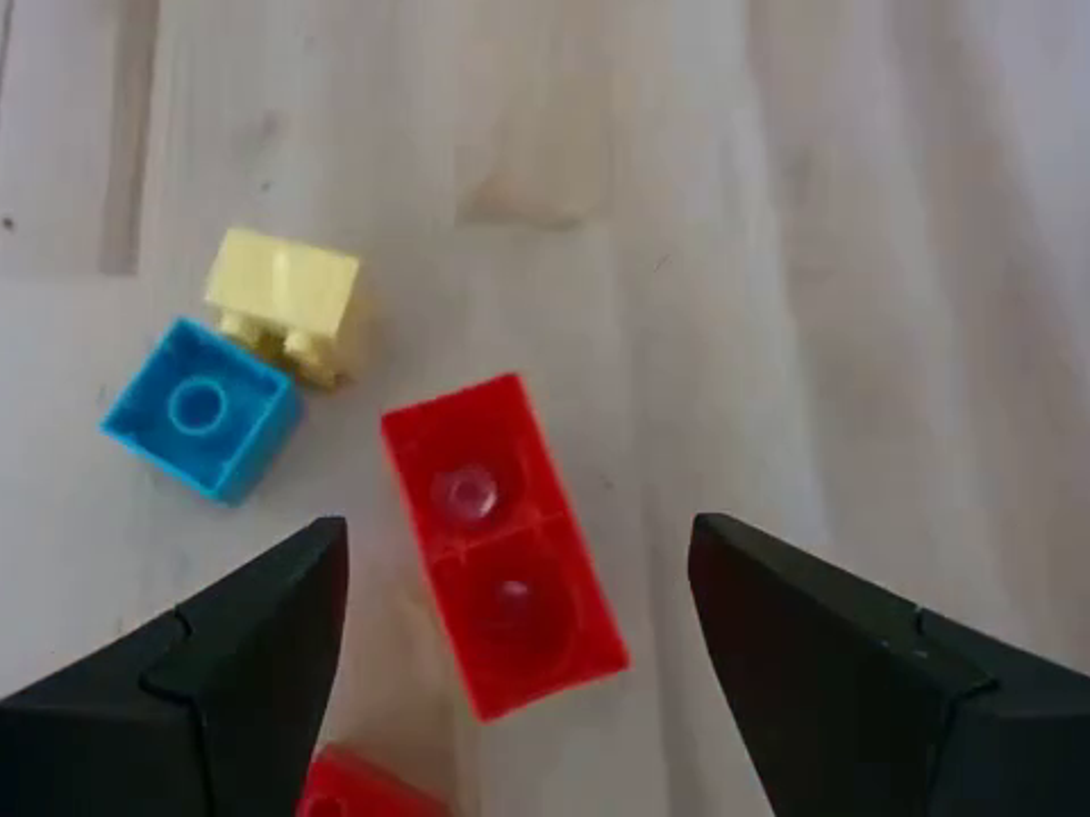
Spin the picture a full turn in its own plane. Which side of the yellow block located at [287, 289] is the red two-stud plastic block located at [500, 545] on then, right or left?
right
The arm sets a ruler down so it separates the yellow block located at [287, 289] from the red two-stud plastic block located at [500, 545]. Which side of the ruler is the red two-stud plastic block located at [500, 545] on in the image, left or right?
right
